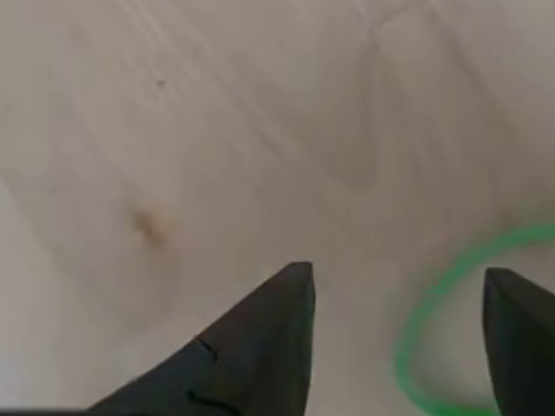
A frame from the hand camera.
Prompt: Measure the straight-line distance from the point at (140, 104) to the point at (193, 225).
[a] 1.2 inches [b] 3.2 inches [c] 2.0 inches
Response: a

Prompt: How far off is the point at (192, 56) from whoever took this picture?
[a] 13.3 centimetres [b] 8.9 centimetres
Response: a

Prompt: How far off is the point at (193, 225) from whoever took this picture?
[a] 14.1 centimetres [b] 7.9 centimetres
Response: a

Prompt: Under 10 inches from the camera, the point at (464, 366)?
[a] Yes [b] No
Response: a

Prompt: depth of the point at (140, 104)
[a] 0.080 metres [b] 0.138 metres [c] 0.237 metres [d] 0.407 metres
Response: b

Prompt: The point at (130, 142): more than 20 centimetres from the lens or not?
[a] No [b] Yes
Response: a

